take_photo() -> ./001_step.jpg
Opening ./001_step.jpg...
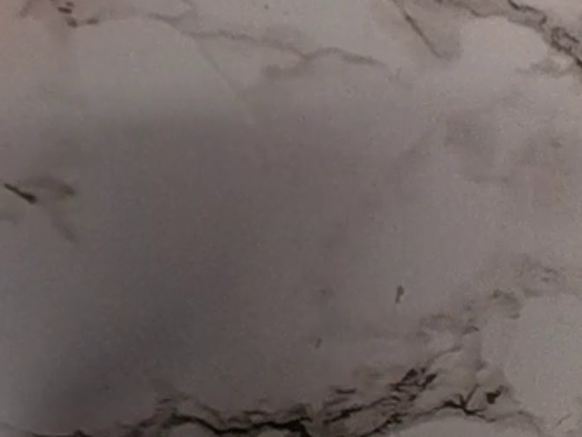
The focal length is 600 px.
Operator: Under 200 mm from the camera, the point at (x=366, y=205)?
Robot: yep
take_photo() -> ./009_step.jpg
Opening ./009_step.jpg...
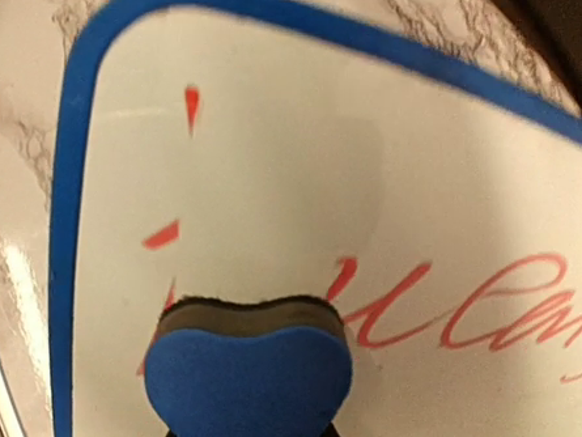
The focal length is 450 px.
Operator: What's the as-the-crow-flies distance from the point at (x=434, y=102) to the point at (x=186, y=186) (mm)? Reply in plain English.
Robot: Just about 43 mm.
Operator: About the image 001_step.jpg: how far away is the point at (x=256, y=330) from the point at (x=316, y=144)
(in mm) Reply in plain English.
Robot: My estimate is 38 mm.
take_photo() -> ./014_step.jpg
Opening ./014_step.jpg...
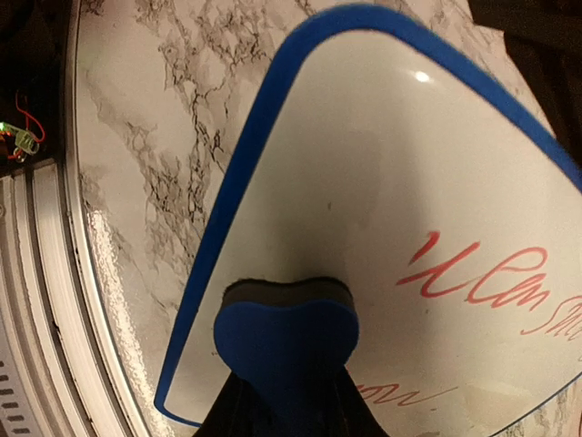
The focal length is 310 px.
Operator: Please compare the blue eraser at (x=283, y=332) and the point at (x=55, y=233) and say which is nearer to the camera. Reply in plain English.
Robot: It's the blue eraser at (x=283, y=332).
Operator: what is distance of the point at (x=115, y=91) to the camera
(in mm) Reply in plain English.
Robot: It's 210 mm away.
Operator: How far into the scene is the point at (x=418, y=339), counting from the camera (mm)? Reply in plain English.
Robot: Approximately 102 mm.
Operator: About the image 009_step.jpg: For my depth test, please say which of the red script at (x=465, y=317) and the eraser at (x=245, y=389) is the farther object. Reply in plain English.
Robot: My answer is the red script.
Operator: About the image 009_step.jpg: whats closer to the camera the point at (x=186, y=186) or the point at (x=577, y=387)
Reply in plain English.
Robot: Should be the point at (x=186, y=186).
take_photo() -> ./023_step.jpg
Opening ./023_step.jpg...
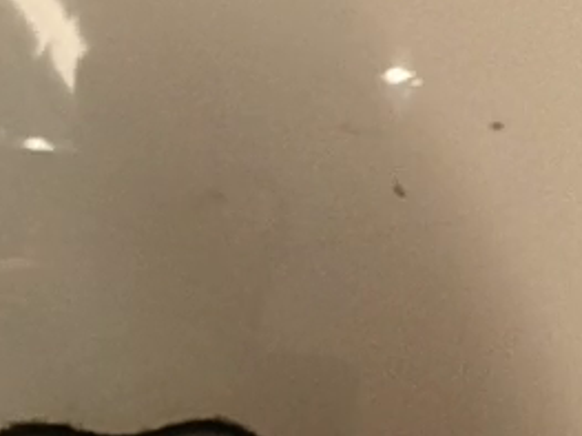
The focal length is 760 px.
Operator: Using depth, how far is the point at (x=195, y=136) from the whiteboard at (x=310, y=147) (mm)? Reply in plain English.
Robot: I get 14 mm.
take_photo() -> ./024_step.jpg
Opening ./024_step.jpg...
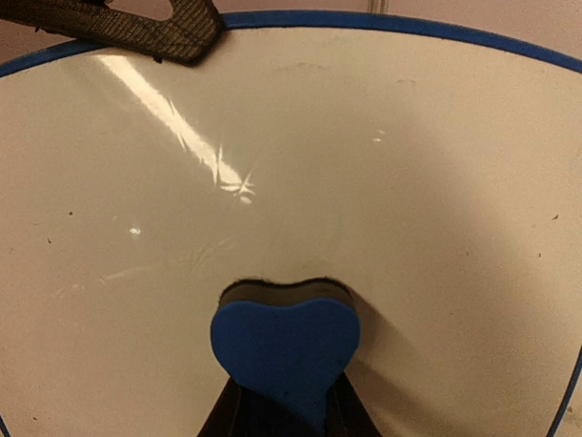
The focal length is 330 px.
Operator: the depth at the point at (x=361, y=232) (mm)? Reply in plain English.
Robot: About 94 mm.
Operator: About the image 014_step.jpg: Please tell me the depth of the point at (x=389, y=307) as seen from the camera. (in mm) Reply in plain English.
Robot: Estimated at 91 mm.
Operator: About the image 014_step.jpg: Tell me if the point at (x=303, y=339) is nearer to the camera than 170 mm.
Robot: yep
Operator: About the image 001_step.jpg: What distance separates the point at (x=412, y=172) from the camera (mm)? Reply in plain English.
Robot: Estimated at 123 mm.
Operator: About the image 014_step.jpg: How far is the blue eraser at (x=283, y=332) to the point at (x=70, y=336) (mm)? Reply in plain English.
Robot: Best guess: 183 mm.
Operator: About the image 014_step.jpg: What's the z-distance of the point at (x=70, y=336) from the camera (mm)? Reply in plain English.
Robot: Maybe 169 mm.
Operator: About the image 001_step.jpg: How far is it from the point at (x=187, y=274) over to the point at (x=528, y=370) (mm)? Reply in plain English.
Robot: I get 82 mm.
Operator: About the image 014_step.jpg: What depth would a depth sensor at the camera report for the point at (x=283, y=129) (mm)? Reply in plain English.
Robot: Roughly 62 mm.
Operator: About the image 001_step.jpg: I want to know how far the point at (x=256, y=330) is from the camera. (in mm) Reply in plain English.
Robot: The point at (x=256, y=330) sits about 115 mm away.
